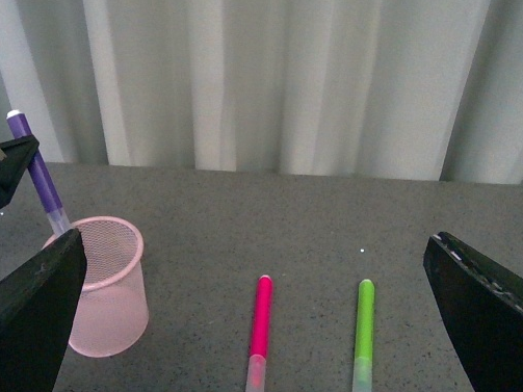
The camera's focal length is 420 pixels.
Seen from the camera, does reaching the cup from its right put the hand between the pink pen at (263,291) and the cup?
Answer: yes
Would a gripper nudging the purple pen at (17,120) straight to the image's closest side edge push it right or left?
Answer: left
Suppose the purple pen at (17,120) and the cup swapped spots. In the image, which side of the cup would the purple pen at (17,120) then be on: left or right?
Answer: right
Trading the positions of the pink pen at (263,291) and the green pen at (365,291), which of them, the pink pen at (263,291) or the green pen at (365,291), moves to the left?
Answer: the green pen
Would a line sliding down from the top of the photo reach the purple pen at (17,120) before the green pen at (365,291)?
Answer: yes
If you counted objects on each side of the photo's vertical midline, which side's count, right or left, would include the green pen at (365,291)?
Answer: right
